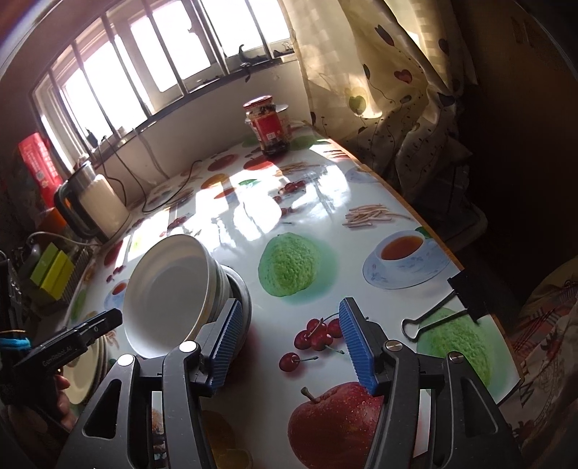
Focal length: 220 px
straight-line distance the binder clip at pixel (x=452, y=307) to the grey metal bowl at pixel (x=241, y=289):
0.193 meters.
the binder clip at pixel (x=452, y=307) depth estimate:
0.153 meters.
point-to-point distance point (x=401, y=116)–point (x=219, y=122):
0.525 meters.
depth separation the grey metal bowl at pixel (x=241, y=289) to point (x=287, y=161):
0.235 meters.
